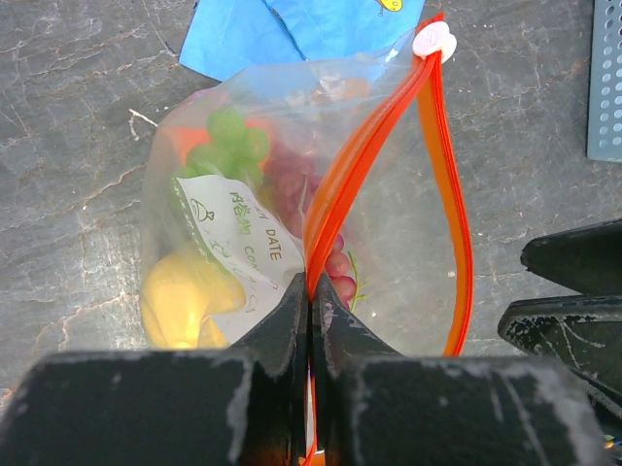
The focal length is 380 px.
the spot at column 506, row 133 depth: 41.5 centimeters
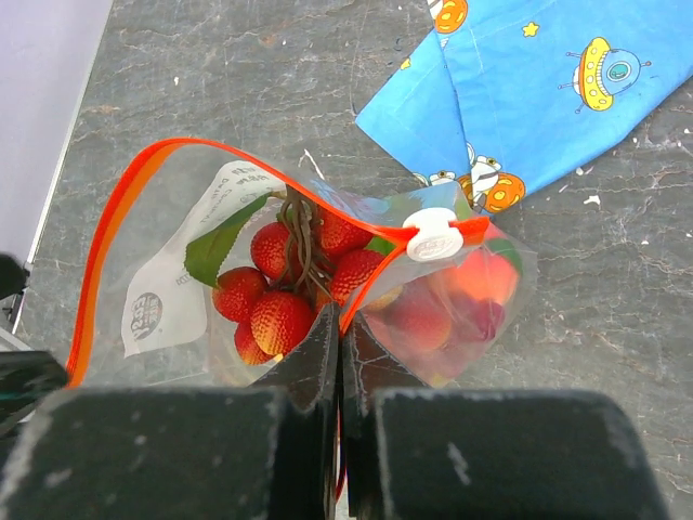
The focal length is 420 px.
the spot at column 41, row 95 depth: 57.4 centimeters
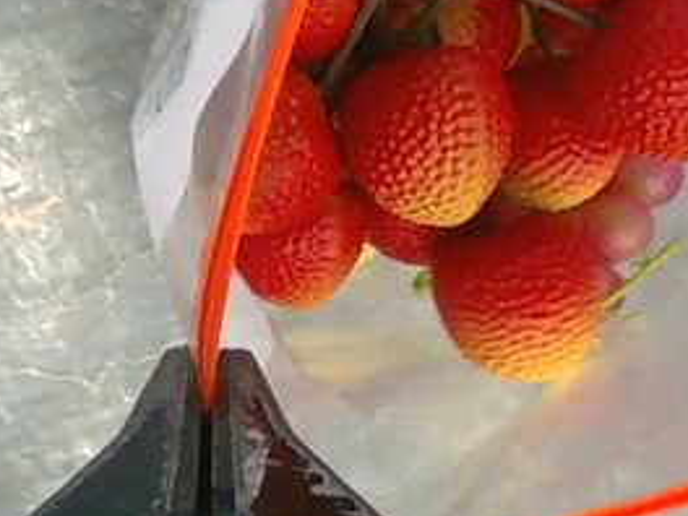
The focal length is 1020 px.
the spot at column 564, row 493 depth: 40.4 centimeters
